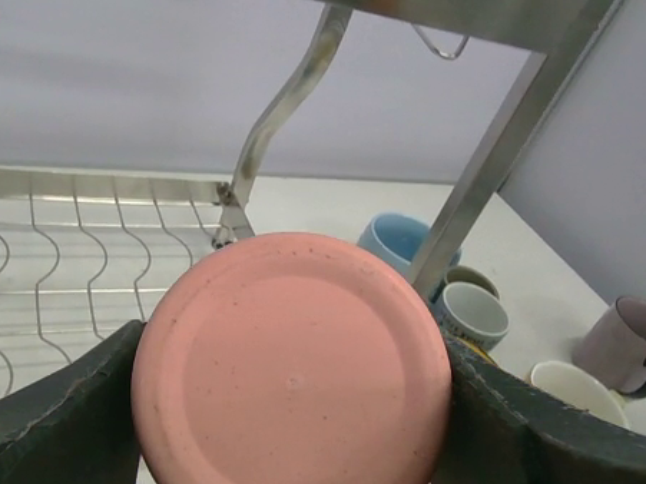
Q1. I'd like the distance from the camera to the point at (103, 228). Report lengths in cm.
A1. 56.7 cm

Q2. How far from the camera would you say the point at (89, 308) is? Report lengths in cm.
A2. 48.1 cm

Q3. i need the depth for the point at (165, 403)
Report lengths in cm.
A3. 9.9 cm

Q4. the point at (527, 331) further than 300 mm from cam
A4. Yes

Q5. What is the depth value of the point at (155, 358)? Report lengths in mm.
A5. 102 mm

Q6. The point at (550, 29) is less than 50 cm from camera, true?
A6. Yes

